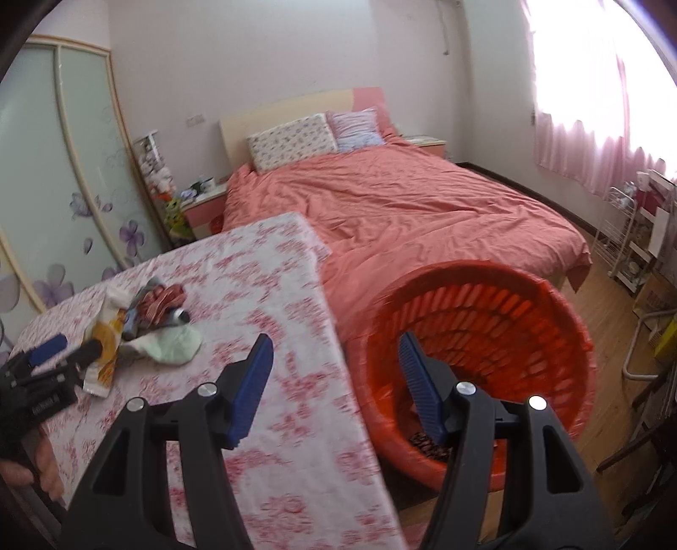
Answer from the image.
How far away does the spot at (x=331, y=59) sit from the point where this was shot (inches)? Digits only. 68.2
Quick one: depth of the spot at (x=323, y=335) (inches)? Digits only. 10.2
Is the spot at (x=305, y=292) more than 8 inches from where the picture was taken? Yes.
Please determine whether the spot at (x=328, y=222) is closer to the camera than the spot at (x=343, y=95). Yes.
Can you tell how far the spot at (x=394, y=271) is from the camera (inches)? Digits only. 27.4
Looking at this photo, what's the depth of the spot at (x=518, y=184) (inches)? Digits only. 82.1
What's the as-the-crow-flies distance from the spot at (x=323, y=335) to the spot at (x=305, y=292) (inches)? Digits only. 2.9
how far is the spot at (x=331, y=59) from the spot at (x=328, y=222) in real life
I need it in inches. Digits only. 73.9
